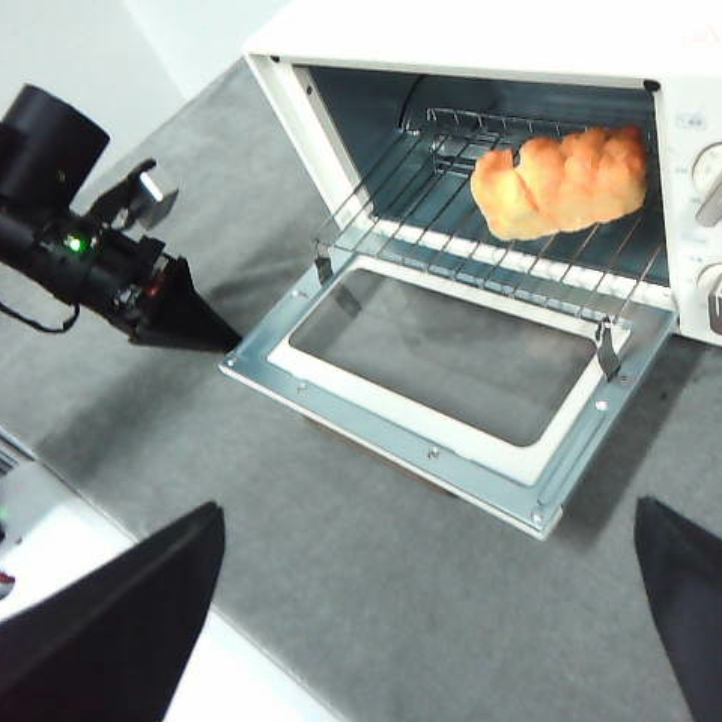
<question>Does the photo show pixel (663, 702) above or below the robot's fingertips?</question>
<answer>Below.</answer>
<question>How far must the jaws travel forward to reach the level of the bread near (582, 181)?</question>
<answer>Approx. 0.306 m.</answer>
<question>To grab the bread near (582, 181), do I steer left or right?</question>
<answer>Right!</answer>
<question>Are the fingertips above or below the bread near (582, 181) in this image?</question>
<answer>Below.</answer>
